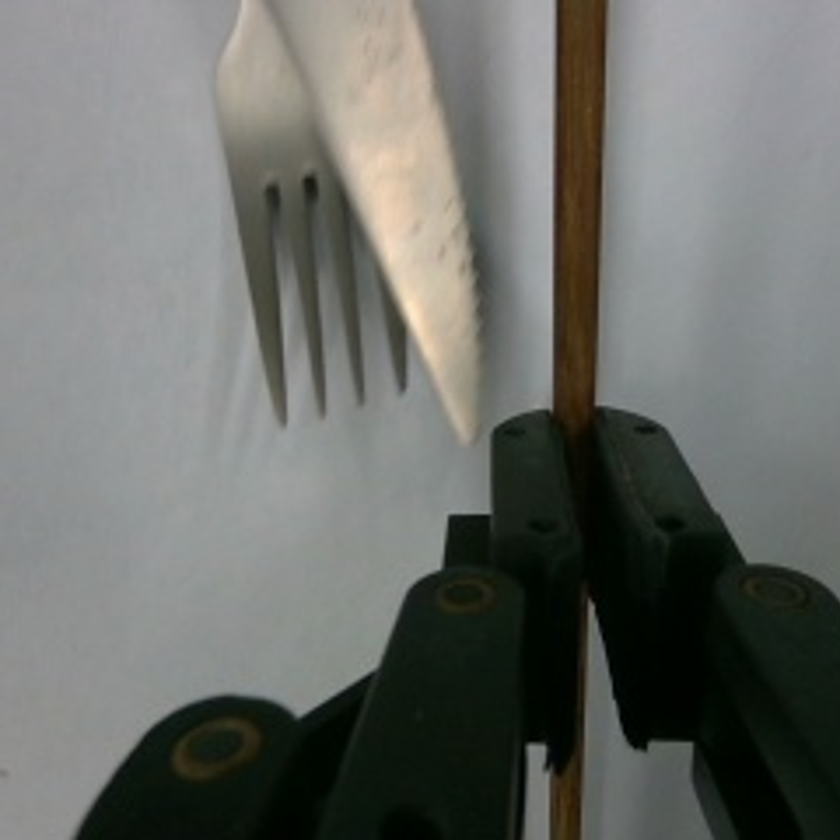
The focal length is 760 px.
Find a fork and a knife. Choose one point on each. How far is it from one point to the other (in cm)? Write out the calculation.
Fork: at (292, 208), depth ≈ 11.2 cm
Knife: at (355, 40), depth ≈ 9.4 cm
Offset in the image plane ≈ 2.1 cm
Depth offset = 11.2 − 9.4 = 1.8 cm
Straight-line distance = √(offset in the image plane² + depth offset²) = √(2.1² + 1.8²) = 2.8 cm
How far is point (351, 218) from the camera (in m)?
0.115
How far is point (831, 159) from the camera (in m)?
0.118
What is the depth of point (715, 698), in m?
0.071
